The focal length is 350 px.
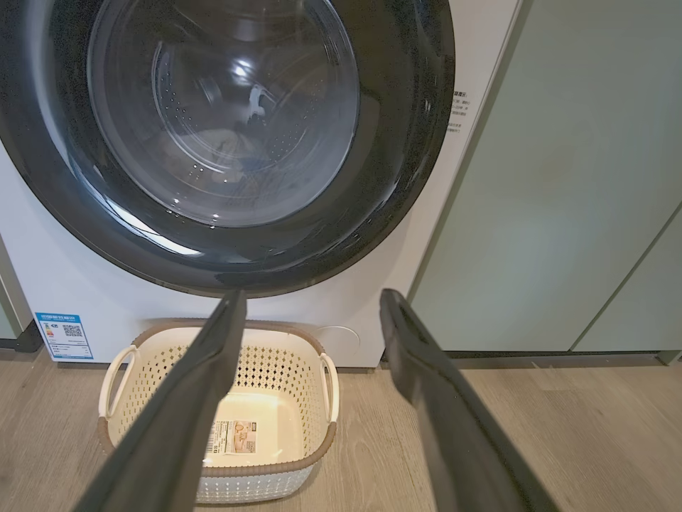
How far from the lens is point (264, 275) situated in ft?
1.568

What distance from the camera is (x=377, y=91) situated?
14.81 inches

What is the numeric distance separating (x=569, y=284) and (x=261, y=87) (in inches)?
24.36

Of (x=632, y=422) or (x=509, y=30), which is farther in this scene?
(x=632, y=422)

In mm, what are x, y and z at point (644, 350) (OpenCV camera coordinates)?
(719, 223, 848)

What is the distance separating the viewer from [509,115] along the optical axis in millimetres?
435

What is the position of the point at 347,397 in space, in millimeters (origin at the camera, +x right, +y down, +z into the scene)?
(10, 268, 664)

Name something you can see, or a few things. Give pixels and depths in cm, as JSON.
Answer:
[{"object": "closed door", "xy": [224, 107], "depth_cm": 39.5}, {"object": "basket", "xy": [258, 363], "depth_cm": 60.3}]

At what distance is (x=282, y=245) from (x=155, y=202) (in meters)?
0.175

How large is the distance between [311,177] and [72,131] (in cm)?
27.9

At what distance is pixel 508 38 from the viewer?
37.9 cm

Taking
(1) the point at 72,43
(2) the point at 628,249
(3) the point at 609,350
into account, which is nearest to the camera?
(1) the point at 72,43

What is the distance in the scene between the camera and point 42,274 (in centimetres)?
45.8

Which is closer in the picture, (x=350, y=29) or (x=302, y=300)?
(x=350, y=29)

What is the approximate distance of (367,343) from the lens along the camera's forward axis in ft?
2.143

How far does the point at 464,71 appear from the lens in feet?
1.285

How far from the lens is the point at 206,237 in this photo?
45.3cm
